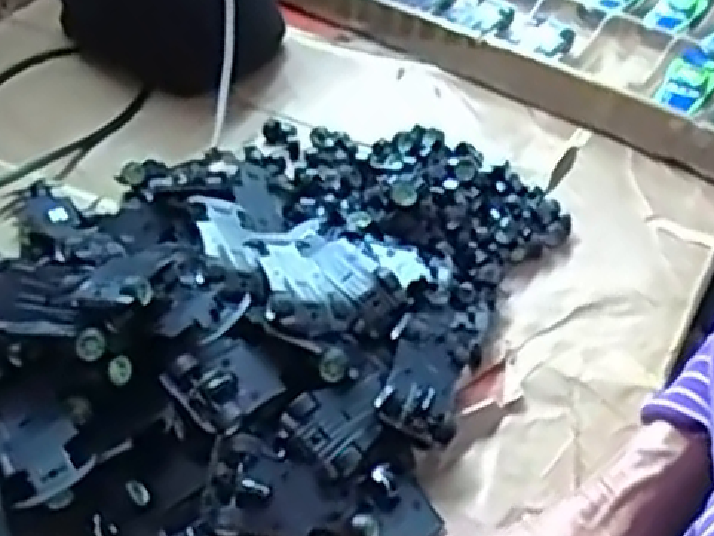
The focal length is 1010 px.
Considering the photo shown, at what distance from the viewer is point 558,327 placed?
824mm

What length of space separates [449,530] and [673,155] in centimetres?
48.4

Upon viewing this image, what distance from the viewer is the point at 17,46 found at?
1.206m

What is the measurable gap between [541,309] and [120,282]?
1.151ft

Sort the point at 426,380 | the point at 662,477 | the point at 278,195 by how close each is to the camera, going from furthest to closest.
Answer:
the point at 278,195, the point at 426,380, the point at 662,477

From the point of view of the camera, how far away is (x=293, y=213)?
2.894ft

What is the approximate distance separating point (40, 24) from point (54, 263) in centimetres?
58.3

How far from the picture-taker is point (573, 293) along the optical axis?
0.859m

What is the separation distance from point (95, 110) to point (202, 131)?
0.147 meters

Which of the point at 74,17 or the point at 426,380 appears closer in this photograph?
the point at 426,380

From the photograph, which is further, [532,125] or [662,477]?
[532,125]

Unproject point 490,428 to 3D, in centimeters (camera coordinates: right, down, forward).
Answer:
(10.0, 12.0, 75.5)

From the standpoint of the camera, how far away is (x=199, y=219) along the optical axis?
2.592 ft

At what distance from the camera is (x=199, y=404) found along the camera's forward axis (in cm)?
66.2

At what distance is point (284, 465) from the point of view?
25.83 inches

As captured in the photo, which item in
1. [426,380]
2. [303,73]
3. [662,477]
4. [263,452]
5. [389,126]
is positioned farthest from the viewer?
[303,73]

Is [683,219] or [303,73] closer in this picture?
[683,219]

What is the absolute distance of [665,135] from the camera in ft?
3.276

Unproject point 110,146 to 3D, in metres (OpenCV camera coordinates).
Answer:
(-0.244, -0.121, 1.012)

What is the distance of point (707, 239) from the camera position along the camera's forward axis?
913 millimetres

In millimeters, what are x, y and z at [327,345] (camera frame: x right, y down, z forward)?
(-21, 54, 719)

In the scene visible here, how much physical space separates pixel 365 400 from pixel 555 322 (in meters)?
0.199

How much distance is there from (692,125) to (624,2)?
269mm
